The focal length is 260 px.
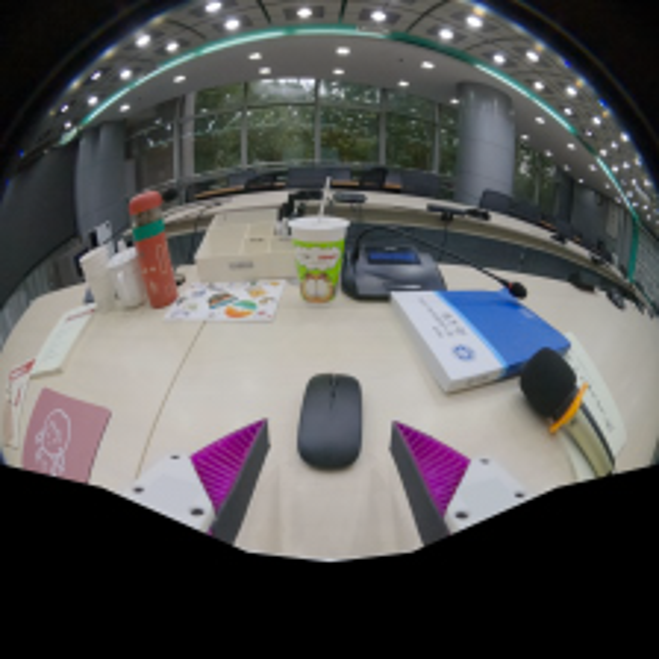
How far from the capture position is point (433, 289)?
1.501 ft

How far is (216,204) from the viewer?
159.5cm

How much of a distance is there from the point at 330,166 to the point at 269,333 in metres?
5.074

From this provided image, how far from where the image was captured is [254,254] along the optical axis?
1.568ft

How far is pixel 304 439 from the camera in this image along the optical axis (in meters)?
0.208

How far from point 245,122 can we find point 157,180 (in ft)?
6.860

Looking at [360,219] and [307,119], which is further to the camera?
[307,119]

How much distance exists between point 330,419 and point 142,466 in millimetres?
204

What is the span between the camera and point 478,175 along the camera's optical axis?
2.769 meters

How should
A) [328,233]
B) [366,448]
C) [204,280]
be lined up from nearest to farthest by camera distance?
[366,448] → [328,233] → [204,280]

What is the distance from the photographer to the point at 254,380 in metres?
0.288

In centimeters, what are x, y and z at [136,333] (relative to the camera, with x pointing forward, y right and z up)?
(35.1, -33.3, -0.9)

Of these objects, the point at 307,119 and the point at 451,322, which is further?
the point at 307,119

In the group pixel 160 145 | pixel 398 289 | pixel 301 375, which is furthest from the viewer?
pixel 160 145

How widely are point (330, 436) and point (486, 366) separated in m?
0.207

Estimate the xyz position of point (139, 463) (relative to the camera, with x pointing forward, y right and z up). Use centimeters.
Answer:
(17.7, -19.4, -13.8)

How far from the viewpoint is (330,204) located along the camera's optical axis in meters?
1.361

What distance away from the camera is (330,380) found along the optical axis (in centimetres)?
26.6

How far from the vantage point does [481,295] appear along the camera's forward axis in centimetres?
42.8

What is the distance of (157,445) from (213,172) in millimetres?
5337

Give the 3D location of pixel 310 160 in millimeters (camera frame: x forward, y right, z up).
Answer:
(4139, -372, 3208)

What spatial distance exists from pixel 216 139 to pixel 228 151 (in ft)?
1.306

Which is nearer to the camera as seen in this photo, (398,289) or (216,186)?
(398,289)
